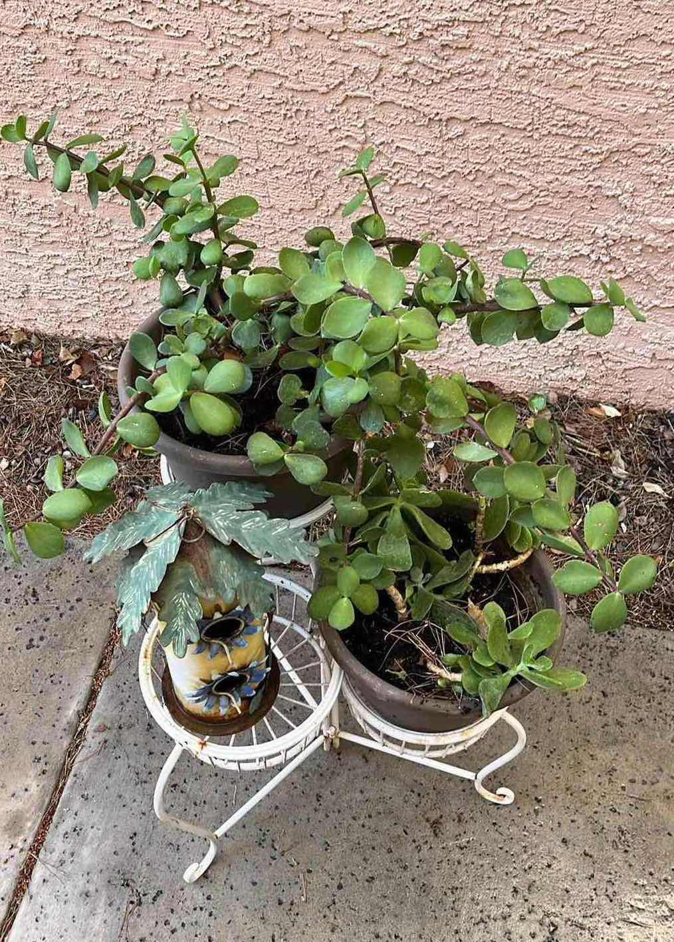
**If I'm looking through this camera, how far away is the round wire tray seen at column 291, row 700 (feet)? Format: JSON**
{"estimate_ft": 4.0}

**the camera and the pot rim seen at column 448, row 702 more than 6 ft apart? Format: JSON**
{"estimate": false}

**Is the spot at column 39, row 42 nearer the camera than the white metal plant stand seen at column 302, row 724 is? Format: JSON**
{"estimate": false}

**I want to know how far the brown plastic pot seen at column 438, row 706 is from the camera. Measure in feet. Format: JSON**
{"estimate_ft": 3.5}

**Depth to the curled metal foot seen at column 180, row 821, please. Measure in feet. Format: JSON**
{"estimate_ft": 3.8}

